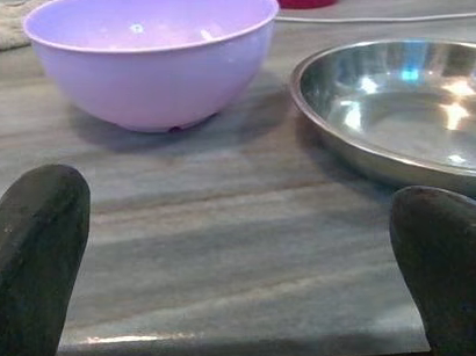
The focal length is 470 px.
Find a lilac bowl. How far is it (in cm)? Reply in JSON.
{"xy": [151, 56], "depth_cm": 21.4}
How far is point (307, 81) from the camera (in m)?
0.271
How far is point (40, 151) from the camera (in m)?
0.271
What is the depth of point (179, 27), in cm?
32.4
